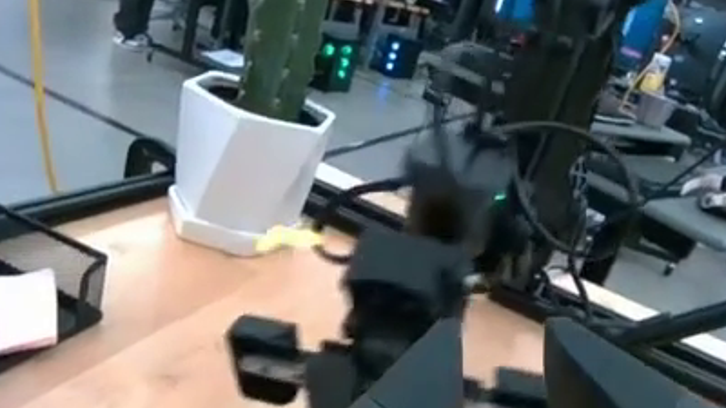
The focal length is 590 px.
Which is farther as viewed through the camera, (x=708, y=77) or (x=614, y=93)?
(x=708, y=77)

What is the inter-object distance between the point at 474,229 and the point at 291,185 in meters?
0.271

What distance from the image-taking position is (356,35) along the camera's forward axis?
5449mm

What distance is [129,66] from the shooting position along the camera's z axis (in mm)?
4186

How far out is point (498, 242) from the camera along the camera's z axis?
0.385 metres

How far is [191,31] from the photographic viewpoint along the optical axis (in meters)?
4.447

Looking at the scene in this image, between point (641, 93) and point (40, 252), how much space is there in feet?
4.342

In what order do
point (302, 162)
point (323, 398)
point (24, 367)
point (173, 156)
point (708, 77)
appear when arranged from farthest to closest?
point (708, 77) > point (173, 156) > point (302, 162) > point (24, 367) > point (323, 398)

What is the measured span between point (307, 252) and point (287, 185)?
8.8 cm

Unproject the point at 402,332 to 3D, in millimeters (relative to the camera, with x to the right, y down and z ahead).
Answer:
(21, 67, 304)

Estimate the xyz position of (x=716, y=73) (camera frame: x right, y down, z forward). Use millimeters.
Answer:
(2178, -815, 3398)

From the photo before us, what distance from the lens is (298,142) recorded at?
54.3 cm

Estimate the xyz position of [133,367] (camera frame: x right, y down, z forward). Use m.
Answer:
(-0.150, 0.109, 0.406)

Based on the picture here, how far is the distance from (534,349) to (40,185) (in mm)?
2317

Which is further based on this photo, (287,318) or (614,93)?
(614,93)

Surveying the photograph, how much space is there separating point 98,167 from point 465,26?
1.930 metres

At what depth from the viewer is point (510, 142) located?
1.247 feet

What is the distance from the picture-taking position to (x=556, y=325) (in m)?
0.096

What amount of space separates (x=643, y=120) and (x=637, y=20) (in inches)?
12.28

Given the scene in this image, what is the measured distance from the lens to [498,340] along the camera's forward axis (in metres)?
0.555

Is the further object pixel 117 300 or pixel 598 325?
pixel 598 325

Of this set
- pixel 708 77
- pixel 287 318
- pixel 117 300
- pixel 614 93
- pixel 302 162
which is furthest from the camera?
pixel 708 77

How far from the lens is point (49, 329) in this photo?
399 mm
